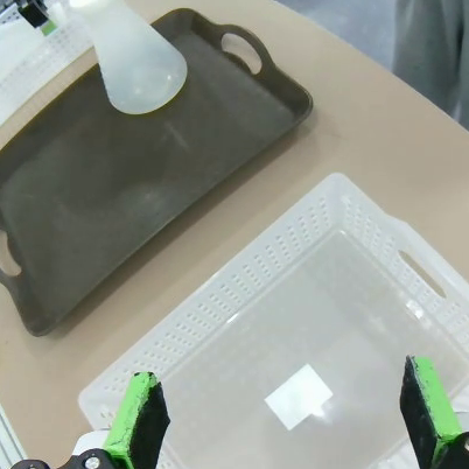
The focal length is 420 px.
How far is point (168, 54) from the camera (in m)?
0.43
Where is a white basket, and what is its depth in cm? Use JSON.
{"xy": [334, 247], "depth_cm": 39.5}
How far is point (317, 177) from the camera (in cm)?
42.0
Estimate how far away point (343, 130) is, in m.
0.43
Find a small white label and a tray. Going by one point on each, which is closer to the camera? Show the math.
Small white label: at (300, 399), depth ≈ 36.3 cm
Tray: at (92, 180), depth ≈ 46.3 cm
Depths: 36.3 < 46.3
Closer: small white label
